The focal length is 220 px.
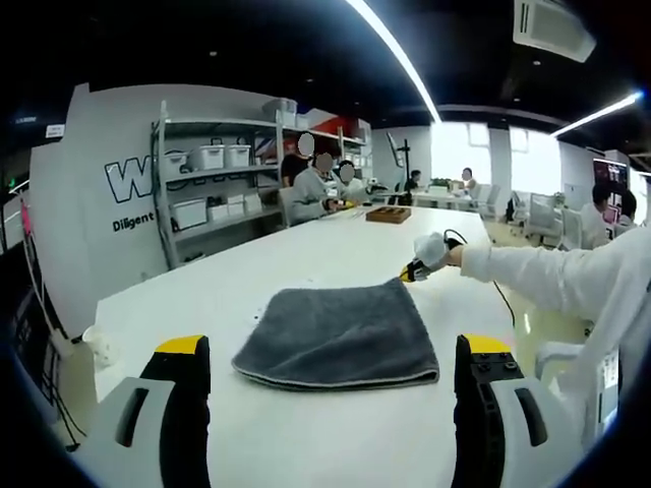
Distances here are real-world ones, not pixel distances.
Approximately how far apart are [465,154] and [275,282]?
638.2 centimetres

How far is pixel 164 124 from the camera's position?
49.45 inches

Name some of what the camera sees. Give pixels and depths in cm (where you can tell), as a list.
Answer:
- white sleeve (549, 284)
- table (254, 275): 72.7 cm
- towel (339, 334): 40.5 cm
- brown box (390, 216): 139.2 cm

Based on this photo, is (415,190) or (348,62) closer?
(348,62)

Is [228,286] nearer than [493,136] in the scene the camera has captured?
Yes

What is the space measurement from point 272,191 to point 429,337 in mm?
3174

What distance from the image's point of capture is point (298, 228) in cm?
137.1

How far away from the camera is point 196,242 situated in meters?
2.325

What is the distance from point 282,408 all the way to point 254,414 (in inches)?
1.79

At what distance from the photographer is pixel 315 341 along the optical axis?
1.288 ft

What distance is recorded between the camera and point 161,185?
1.407 metres

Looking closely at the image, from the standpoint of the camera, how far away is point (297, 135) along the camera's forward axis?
3.042 meters

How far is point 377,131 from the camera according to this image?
6022 mm

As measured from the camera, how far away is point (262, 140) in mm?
2972

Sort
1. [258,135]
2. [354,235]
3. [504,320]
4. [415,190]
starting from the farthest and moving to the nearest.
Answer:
[415,190] → [258,135] → [354,235] → [504,320]

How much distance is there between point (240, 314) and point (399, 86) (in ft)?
15.244

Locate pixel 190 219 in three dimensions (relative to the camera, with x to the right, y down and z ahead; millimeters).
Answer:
(-1479, -267, 1944)

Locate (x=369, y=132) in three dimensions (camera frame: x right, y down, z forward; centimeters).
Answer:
(113.3, -312.2, 538.4)
